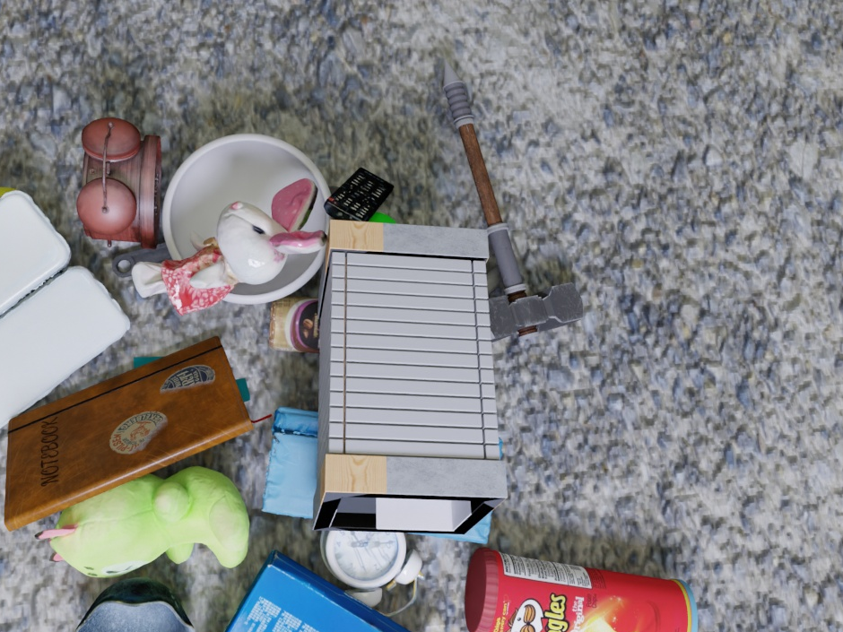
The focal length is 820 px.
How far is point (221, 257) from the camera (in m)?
0.743
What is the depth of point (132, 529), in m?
0.744
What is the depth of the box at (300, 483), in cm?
84.1
